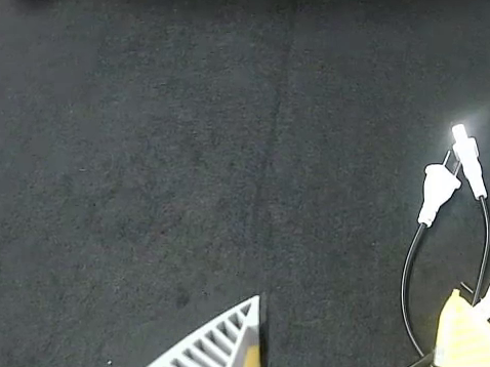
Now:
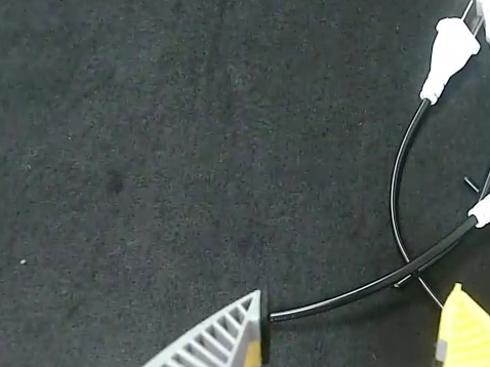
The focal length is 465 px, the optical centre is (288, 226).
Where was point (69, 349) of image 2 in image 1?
out of view
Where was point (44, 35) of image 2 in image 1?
[133, 190]
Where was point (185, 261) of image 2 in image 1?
hidden
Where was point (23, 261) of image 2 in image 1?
[109, 362]
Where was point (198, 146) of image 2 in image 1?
[247, 266]
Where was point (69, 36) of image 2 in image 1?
[151, 190]
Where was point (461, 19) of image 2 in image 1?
[443, 165]
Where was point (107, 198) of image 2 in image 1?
[176, 309]
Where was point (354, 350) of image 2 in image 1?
out of view
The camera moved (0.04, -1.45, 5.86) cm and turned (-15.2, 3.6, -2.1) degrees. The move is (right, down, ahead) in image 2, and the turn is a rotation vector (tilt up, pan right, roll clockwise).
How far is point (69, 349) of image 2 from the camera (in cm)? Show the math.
Match in image 1: out of view, so can't triangulate
Depth by eye ≈ 20.9 cm
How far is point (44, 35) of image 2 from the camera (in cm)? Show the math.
Match in image 1: (133, 190)
Lens distortion: small
With the camera's turn undone = (133, 190) rotated by (15.2, -3.6, 2.1) degrees = (93, 51)
Parallax in x = 93 - 44 = 49 px
Pixels from centre = 93 - 288 = -195 px
Depth = (focal length * move right - pixels from centre * move ahead) / parallax = (465 * 0.04 - (-195) * 5.86) / 49 = (18.6 - (-1142.7)) / 49 = 1161.3 / 49 = 23.7 cm
